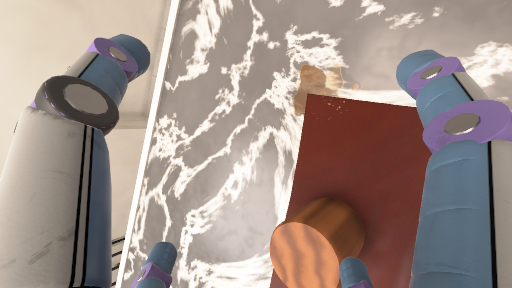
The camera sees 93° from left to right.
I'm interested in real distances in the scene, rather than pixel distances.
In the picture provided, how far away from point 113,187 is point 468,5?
2057 mm

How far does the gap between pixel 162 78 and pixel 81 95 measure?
1.821ft

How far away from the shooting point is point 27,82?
4.501 ft

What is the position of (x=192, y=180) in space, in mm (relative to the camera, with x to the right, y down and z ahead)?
(-146, 84, 561)

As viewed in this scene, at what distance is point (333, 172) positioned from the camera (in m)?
0.367

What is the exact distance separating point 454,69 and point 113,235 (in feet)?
7.904

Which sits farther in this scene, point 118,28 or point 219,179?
point 118,28

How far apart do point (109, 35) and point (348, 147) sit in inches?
69.80

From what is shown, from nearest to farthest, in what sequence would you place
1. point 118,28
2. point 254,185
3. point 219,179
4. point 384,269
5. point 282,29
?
point 384,269 → point 282,29 → point 254,185 → point 219,179 → point 118,28

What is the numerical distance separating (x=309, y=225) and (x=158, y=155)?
1.560 ft

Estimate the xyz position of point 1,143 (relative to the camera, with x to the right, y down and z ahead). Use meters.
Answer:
(-1.462, -0.003, 1.404)

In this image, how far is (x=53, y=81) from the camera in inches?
2.84

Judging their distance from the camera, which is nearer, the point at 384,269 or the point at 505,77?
the point at 505,77

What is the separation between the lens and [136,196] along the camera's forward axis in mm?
697

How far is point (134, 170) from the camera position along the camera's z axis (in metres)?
1.877

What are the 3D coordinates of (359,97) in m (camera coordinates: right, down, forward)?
(0.144, -0.065, 0.339)

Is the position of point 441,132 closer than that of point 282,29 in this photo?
Yes

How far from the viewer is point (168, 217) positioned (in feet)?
2.056

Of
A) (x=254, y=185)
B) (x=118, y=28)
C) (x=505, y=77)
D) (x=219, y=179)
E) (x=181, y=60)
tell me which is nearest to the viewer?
(x=505, y=77)

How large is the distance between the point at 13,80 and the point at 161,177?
1.346m

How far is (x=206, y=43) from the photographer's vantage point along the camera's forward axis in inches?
19.80

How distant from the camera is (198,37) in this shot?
515 mm

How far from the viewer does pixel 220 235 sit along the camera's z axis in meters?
0.520
